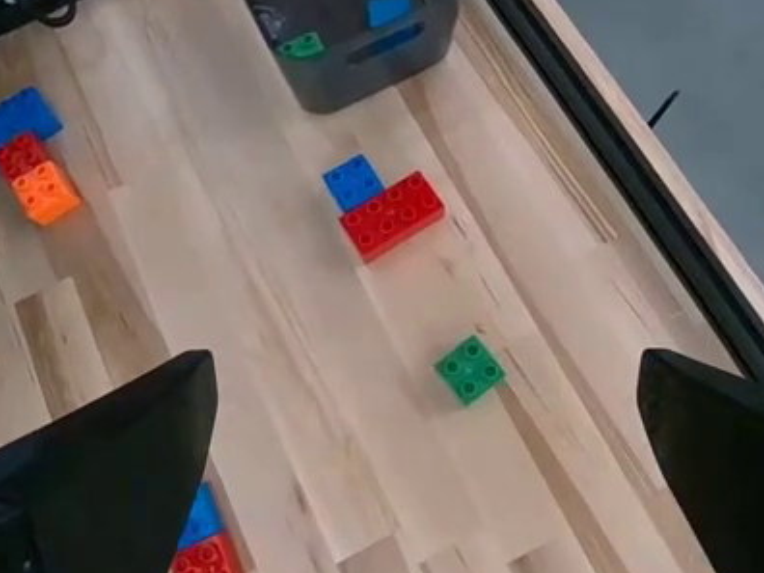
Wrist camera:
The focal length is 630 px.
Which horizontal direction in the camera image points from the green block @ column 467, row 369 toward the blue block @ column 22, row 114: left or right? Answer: left
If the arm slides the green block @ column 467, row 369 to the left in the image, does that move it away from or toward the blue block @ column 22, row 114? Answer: toward
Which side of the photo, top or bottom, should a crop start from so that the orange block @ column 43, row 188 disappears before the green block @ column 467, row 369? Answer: top
